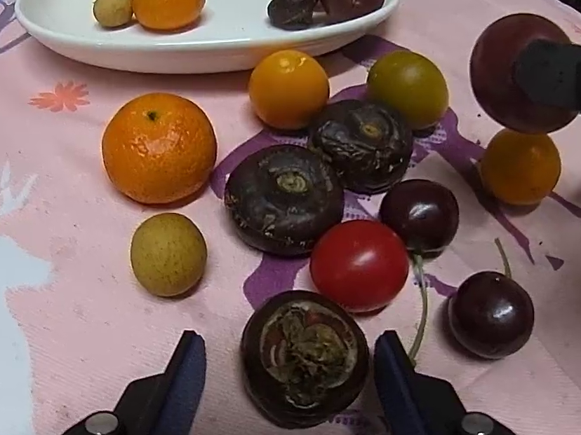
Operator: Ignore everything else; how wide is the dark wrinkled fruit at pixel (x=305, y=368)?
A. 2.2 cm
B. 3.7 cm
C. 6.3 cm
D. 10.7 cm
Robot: B.
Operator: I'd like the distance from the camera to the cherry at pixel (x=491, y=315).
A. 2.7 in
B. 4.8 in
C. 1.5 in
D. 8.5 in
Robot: B.
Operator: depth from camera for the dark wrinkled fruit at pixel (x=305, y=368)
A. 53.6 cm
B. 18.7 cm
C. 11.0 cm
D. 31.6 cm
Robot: C.
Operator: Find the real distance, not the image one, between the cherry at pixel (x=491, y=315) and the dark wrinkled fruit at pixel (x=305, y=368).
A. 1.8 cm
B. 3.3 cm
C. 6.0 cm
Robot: C.
